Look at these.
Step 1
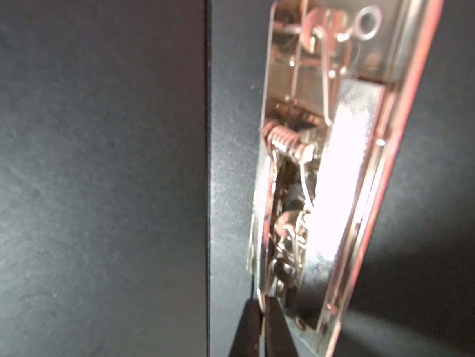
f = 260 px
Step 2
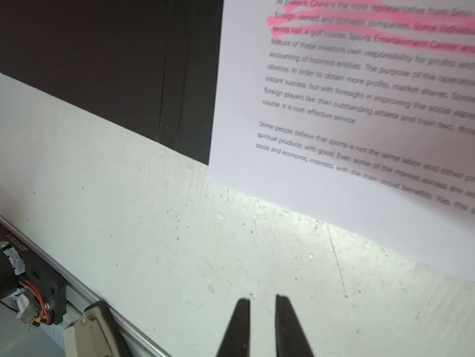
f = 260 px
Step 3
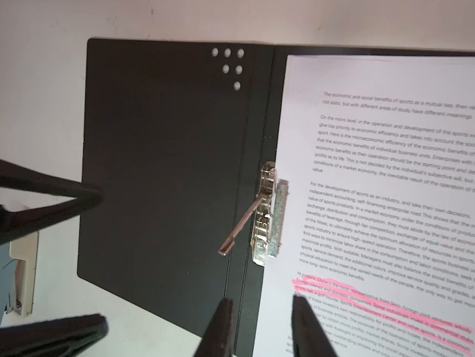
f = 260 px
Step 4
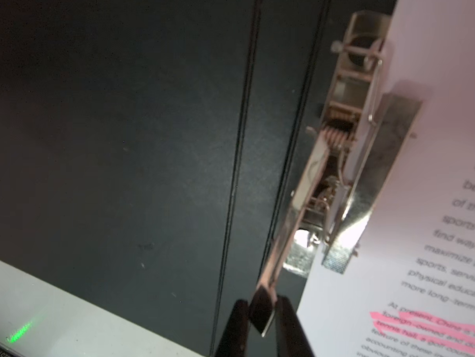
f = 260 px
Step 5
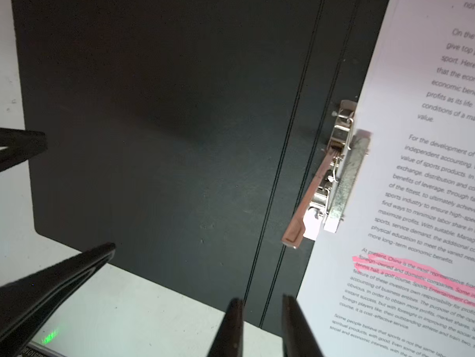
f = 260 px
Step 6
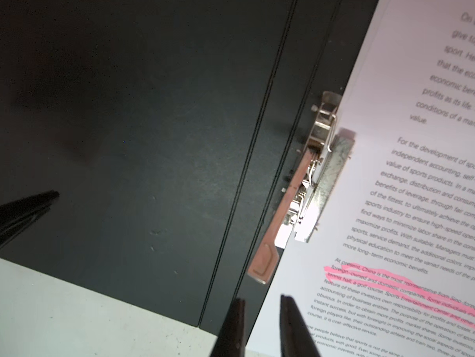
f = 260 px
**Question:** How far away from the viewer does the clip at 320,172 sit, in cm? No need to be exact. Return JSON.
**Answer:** {"value_cm": 15}

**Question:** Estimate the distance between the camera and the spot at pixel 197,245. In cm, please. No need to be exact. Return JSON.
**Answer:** {"value_cm": 19}

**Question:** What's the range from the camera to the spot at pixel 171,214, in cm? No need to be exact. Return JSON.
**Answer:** {"value_cm": 19}

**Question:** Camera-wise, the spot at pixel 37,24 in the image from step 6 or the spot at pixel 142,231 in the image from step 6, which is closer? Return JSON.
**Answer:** {"value": "spot at pixel 37,24 in the image from step 6"}

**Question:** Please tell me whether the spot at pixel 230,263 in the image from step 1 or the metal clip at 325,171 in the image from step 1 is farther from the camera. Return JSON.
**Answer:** {"value": "spot at pixel 230,263 in the image from step 1"}

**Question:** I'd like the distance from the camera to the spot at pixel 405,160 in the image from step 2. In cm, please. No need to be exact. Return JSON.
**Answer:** {"value_cm": 13}

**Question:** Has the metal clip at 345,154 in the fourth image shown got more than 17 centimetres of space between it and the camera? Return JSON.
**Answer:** {"value": false}

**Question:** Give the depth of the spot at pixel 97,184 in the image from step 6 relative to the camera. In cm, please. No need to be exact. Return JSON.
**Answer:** {"value_cm": 19}

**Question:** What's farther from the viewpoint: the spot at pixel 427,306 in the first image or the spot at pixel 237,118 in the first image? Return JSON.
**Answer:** {"value": "spot at pixel 237,118 in the first image"}

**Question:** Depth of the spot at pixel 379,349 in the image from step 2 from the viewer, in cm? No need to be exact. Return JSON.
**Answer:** {"value_cm": 17}

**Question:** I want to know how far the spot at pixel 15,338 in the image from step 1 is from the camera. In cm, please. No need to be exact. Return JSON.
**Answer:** {"value_cm": 9}

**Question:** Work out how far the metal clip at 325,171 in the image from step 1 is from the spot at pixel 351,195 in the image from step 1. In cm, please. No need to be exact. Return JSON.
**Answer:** {"value_cm": 1}

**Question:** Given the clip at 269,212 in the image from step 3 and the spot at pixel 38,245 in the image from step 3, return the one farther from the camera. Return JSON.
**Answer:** {"value": "spot at pixel 38,245 in the image from step 3"}

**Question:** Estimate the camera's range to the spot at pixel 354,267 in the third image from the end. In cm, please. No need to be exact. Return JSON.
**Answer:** {"value_cm": 11}

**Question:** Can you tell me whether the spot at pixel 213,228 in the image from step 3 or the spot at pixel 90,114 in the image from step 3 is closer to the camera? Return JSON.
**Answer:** {"value": "spot at pixel 213,228 in the image from step 3"}

